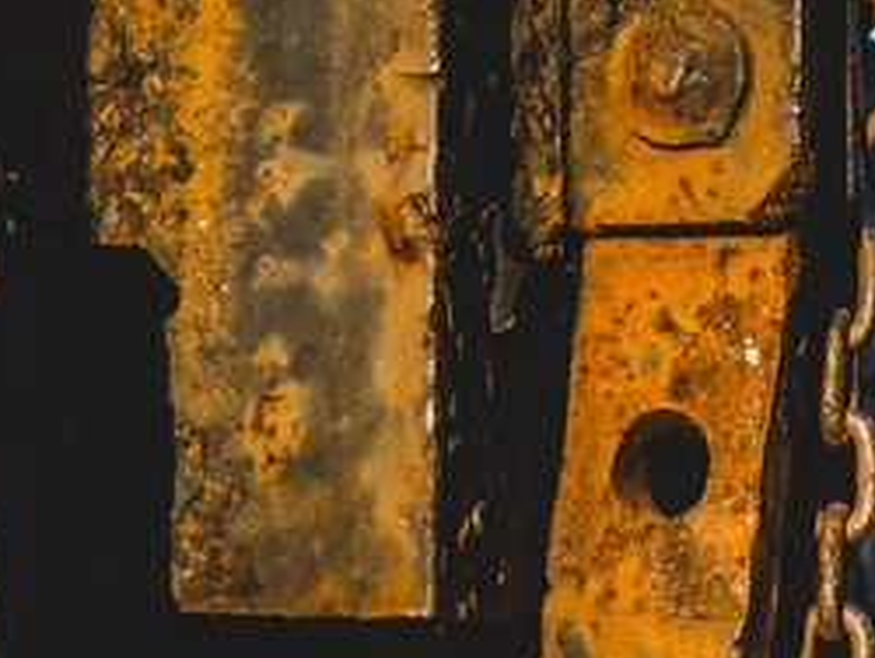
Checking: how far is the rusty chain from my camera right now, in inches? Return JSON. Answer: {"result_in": 43.6}
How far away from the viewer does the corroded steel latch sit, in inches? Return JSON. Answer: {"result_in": 43.0}
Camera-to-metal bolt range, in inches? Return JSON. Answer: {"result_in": 42.2}
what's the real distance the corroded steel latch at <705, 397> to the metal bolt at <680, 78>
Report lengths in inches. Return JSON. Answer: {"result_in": 3.7}
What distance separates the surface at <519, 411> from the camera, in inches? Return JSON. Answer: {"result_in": 43.1}
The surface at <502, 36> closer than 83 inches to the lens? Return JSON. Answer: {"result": true}
